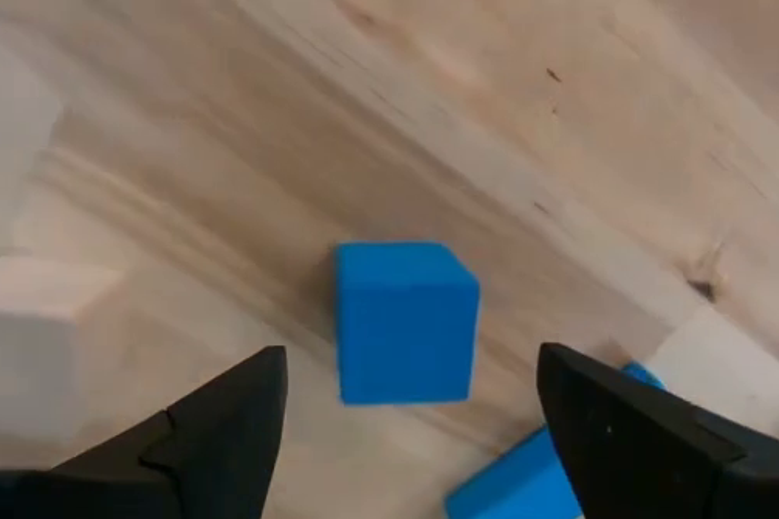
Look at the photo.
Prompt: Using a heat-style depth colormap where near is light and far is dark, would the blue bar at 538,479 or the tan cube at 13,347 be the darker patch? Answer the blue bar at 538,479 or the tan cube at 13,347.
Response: The blue bar

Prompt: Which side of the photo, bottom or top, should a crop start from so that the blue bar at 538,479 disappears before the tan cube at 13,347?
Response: Bottom

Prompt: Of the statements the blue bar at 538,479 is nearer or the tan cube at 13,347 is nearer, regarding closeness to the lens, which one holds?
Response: The tan cube is nearer

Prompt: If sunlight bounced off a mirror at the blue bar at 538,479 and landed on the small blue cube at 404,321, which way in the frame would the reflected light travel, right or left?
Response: Left

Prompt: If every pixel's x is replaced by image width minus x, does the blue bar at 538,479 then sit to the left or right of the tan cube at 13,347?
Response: Left

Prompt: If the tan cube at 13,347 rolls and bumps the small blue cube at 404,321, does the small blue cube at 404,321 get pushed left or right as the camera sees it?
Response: Right

